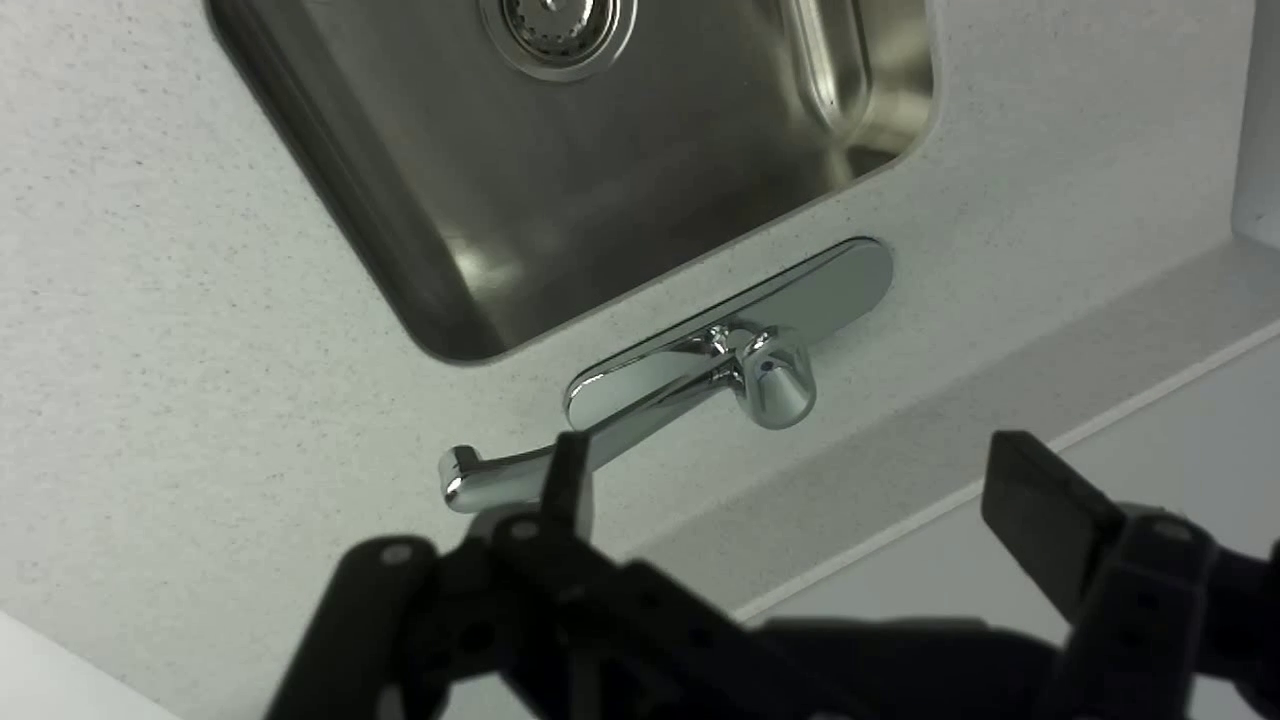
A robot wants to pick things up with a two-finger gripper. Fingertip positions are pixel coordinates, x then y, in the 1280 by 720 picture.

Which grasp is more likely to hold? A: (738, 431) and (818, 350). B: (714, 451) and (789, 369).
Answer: A

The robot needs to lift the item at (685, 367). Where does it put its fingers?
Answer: [[723, 416], [817, 374]]

